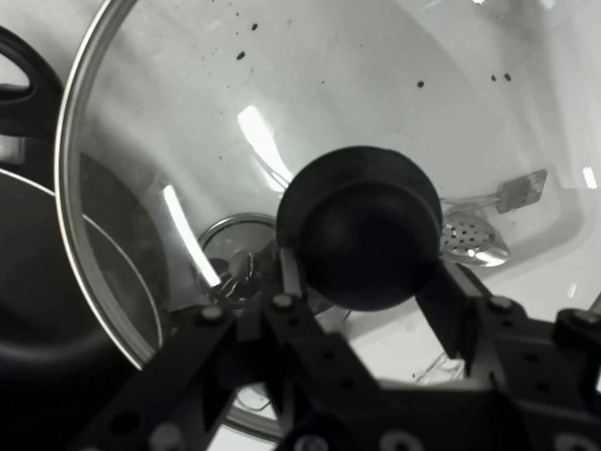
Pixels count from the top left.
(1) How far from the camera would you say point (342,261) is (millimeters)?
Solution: 158 millimeters
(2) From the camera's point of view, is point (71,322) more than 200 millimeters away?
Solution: yes
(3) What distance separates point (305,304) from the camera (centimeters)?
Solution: 12.7 centimeters
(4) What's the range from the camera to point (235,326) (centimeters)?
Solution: 11.6 centimeters
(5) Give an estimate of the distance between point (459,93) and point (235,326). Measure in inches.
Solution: 12.4 inches
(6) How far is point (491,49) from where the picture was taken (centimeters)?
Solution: 35.4 centimeters
